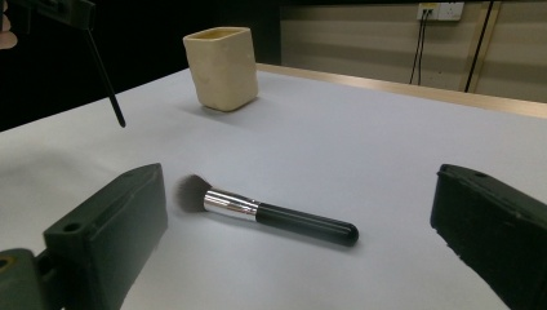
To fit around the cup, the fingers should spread 98 millimetres.
